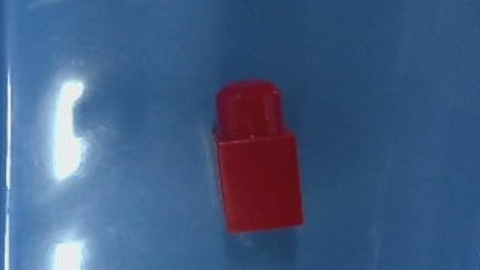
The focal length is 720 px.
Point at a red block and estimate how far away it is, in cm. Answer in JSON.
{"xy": [255, 145], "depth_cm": 27.2}
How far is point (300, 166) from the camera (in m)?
0.300
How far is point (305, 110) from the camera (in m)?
0.295
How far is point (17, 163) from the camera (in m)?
0.300
